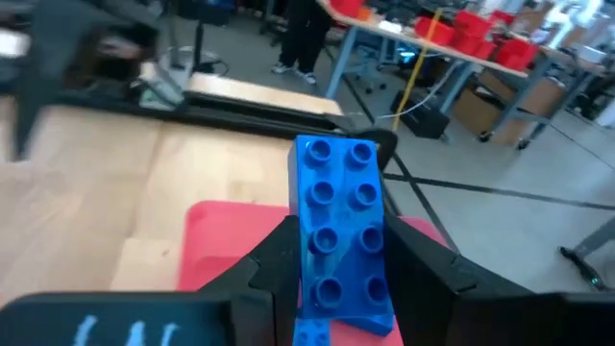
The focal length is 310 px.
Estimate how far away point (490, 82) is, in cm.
324.1
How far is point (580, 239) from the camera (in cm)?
223.1
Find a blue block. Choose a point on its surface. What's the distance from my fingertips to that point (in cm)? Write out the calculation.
Where the fingertips would meet: pixel (338, 227), depth ≈ 10.9 cm
Blue block: pixel (333, 176), depth ≈ 10.8 cm
Forward = object depth − fingertip depth = 10.8 − 10.9 = -0.1 cm
Right of the fingertips ≈ -0.2 cm
Down from the fingertips ≈ -1.8 cm
Distance = √(forward² + right² + down²) = √((-0.1)² + (-0.2)² + (-1.8)²) = 1.8 cm
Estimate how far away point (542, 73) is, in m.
2.701
